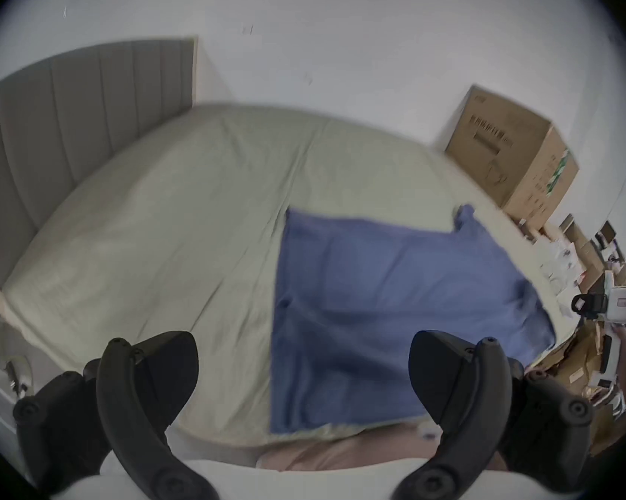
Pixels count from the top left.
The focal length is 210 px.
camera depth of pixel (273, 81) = 81.2 centimeters
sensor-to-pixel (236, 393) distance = 17.8 centimeters
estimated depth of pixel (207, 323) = 21.8 centimeters
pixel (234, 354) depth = 20.6 centimeters
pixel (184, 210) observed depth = 32.2 centimeters
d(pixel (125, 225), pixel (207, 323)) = 24.5 centimeters
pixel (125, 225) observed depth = 27.0 centimeters
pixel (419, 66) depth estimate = 72.8 centimeters
